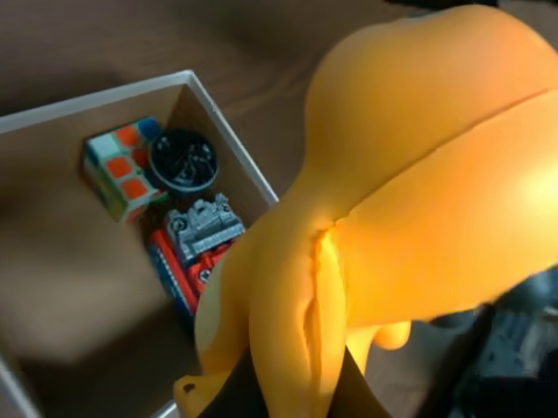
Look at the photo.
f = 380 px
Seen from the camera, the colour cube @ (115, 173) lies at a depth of 27.7 cm.
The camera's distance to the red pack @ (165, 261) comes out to 29.5 cm.
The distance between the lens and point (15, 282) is 27.0 cm.
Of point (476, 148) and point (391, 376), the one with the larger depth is point (391, 376).
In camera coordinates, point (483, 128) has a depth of 6.6 cm.
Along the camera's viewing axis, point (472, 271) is 7.2 cm out.
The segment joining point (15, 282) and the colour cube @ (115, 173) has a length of 10.4 cm.
